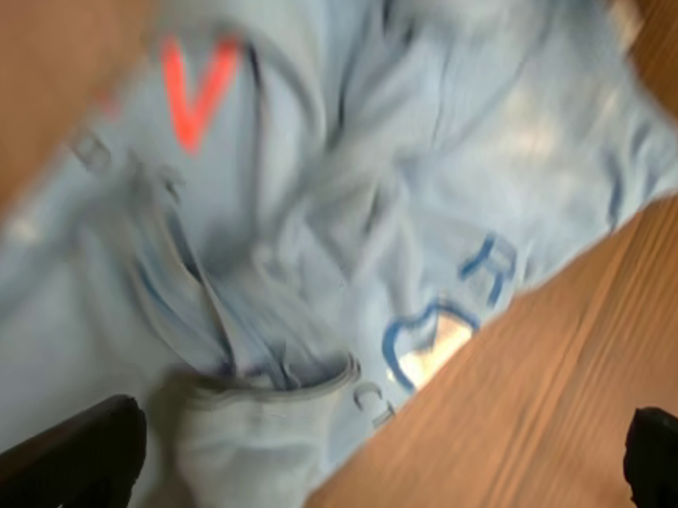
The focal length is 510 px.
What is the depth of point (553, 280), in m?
0.312
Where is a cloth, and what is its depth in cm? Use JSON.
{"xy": [246, 268], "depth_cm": 22.6}
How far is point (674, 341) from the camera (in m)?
0.357
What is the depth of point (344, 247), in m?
0.233
